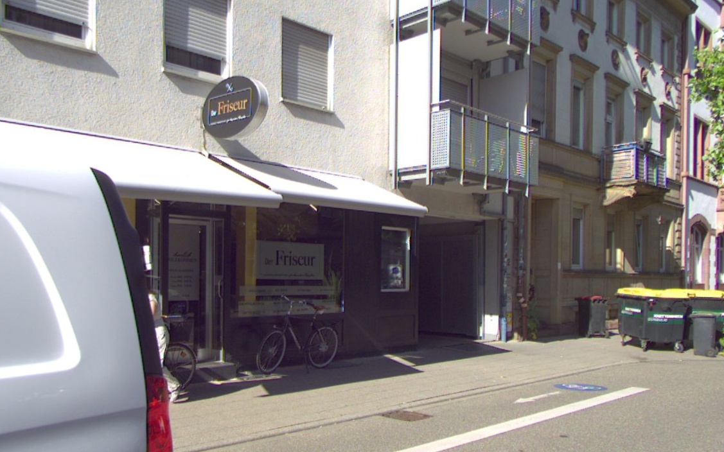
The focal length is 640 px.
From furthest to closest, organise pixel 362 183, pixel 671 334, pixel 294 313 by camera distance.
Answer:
pixel 671 334 > pixel 362 183 > pixel 294 313

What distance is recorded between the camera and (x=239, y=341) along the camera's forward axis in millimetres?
9498

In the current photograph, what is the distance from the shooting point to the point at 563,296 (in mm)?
17608

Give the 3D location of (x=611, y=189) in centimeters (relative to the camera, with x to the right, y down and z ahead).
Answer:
(693, -94, 1961)

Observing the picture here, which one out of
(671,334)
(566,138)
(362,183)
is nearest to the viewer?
(362,183)

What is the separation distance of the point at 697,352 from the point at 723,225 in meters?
15.7

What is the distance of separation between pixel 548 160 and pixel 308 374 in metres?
10.00

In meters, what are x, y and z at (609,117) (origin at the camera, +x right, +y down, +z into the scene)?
(7.51, -3.15, 21.57)

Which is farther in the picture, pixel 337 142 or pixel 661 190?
pixel 661 190

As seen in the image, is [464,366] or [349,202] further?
[464,366]

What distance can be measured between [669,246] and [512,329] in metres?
11.4

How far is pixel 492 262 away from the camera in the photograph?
15.7 meters

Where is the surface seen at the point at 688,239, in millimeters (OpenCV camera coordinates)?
(11546, 571, 25278)

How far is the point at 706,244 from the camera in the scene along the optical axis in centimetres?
2794

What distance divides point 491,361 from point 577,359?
1930mm

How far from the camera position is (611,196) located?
19.6 m

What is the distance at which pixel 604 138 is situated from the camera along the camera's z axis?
20.0m

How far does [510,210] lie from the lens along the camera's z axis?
15780 mm

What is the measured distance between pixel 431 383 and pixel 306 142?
168 inches

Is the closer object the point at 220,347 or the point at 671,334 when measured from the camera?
the point at 220,347

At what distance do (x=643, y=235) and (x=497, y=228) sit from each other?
945 centimetres

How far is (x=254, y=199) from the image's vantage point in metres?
7.42

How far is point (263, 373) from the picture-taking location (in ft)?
30.5
